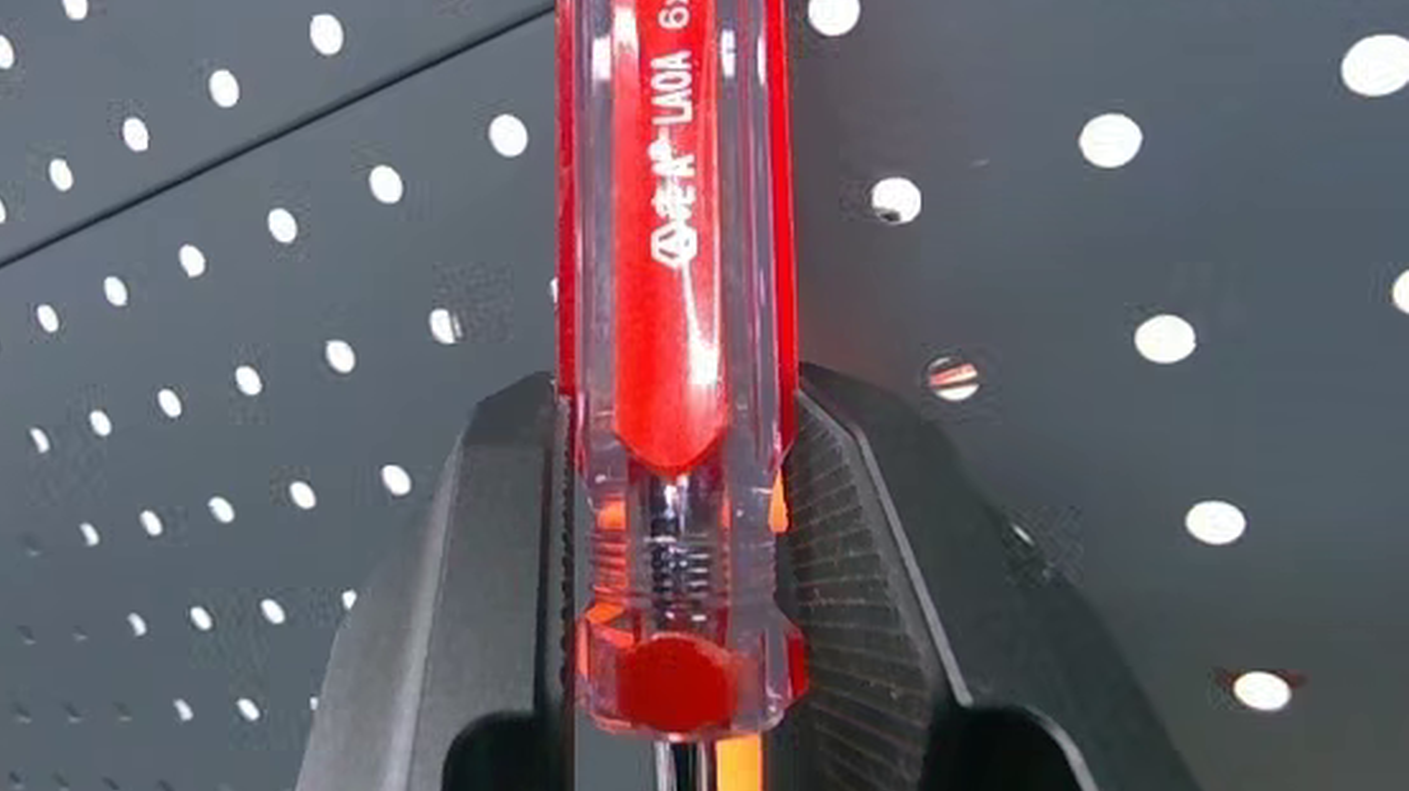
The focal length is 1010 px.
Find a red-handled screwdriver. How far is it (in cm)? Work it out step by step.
Position in the image: (672, 47)
Endpoints: (560, 365), (794, 358)
Apparent span = √((794 - 560)² + (365 - 358)²) = 234 px
Real span ≈ 2.2 cm
Distance = focal length × real span / apparent span = 1010 × 2.2 / 234 = 9.5 cm
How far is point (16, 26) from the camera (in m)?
0.198
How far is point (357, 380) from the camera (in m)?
0.195
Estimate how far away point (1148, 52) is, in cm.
11.9
